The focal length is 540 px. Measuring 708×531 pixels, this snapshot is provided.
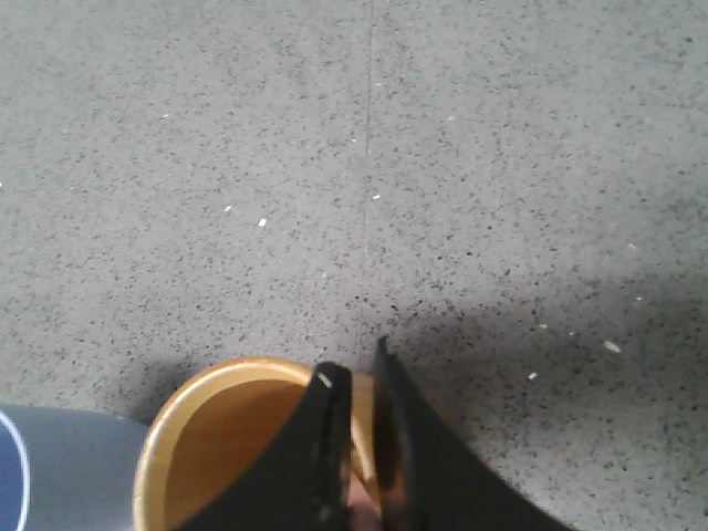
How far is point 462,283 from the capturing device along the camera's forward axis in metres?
0.288

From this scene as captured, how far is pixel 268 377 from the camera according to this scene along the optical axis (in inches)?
6.97

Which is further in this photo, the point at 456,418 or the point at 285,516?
the point at 456,418

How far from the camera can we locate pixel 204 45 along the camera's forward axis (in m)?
0.400

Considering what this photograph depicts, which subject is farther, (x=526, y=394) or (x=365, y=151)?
(x=365, y=151)

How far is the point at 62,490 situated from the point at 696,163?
0.326 meters

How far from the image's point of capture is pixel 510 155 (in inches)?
11.71

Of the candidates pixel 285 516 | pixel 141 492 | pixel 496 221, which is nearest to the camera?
pixel 285 516

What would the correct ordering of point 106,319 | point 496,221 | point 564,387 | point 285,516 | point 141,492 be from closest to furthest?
point 285,516, point 141,492, point 564,387, point 496,221, point 106,319

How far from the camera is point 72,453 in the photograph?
24.7 centimetres

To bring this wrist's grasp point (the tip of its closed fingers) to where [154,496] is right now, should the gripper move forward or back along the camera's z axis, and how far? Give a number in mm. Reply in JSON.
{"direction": "forward", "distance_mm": 58}

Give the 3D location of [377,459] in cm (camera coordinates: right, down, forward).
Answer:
(0.5, 4.1, 10.9)

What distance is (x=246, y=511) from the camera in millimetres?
65

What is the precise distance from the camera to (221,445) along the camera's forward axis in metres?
0.195

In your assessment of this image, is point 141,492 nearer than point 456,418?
Yes

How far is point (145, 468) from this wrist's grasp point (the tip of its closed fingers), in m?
0.099

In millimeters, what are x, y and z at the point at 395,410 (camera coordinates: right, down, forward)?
(7, 26, 90)

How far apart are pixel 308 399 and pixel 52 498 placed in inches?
7.72

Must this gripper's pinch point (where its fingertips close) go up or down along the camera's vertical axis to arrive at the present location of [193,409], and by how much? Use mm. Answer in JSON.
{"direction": "down", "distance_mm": 20}

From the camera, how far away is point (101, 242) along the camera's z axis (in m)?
0.386

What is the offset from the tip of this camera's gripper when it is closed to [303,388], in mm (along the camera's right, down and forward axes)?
(-19, 15, 70)

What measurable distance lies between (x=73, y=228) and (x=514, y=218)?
1.013ft

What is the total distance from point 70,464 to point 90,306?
15.2 cm

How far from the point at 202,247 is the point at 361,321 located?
121 millimetres

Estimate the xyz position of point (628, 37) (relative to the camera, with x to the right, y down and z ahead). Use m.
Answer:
(0.148, -0.114, 0.292)

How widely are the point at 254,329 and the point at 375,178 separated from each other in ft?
0.377

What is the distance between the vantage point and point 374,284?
30.6cm
